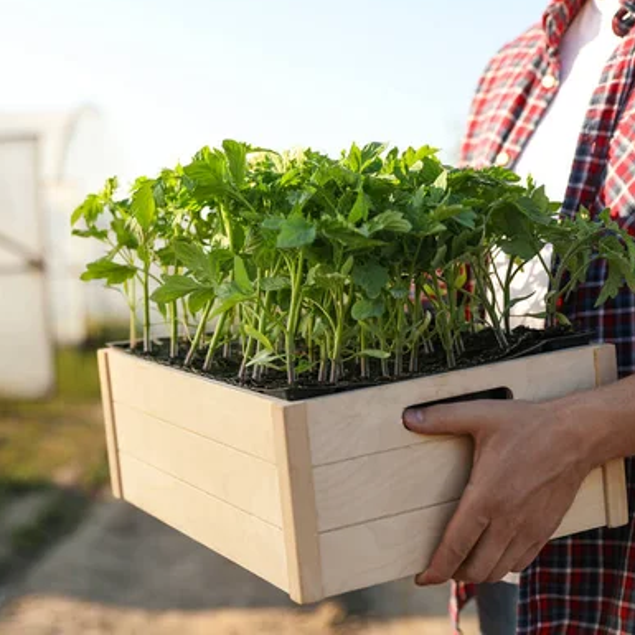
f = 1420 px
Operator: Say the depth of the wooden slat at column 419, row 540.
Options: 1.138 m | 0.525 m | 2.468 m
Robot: 1.138 m
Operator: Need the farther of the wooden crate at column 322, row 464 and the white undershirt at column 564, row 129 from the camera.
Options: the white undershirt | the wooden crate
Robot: the white undershirt
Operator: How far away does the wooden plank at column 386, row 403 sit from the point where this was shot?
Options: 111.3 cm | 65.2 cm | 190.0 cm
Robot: 111.3 cm
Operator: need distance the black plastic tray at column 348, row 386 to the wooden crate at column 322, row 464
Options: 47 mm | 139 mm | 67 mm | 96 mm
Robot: 67 mm
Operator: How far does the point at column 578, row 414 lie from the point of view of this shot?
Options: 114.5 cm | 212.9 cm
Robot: 114.5 cm
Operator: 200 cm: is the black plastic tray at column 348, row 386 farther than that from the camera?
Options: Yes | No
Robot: No
